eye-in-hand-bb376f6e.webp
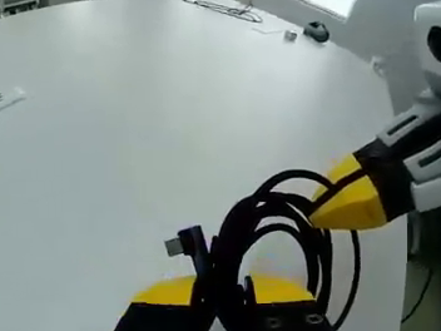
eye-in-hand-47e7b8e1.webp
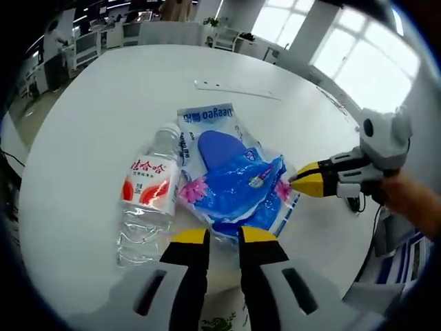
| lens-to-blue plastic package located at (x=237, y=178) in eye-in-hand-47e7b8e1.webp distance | 6.3 inches. |
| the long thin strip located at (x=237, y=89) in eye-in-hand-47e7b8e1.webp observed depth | 14.8 inches. |
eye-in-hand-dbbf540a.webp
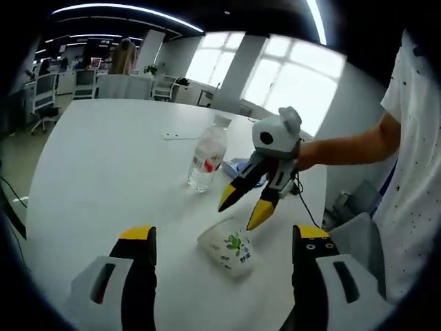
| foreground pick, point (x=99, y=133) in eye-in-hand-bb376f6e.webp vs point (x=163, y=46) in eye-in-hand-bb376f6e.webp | Point (x=99, y=133) in eye-in-hand-bb376f6e.webp. |
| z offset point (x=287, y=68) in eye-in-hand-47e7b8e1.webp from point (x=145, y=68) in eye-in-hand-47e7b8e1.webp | 35.4 inches. |
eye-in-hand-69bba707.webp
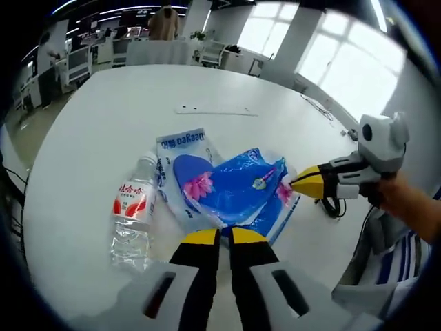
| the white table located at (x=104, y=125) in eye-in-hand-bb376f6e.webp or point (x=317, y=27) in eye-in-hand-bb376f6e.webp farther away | Point (x=317, y=27) in eye-in-hand-bb376f6e.webp. |
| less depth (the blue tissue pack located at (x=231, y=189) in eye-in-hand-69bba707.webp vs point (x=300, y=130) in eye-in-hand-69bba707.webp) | The blue tissue pack located at (x=231, y=189) in eye-in-hand-69bba707.webp. |
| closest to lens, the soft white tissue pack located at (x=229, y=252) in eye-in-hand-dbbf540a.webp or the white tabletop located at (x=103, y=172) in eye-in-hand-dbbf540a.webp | The soft white tissue pack. |
